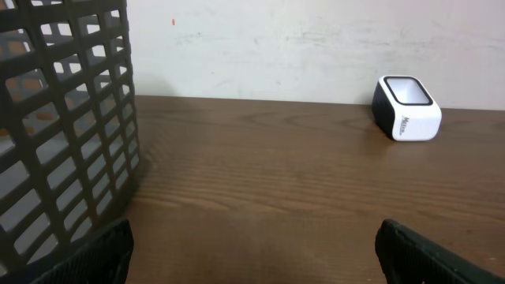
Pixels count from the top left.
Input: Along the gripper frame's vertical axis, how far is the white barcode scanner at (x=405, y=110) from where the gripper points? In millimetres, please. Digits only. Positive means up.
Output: -71
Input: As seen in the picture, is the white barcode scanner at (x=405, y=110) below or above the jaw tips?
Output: Above
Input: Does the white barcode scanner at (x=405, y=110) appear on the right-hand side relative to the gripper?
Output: Yes
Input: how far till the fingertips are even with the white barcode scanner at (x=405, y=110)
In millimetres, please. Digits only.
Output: 351
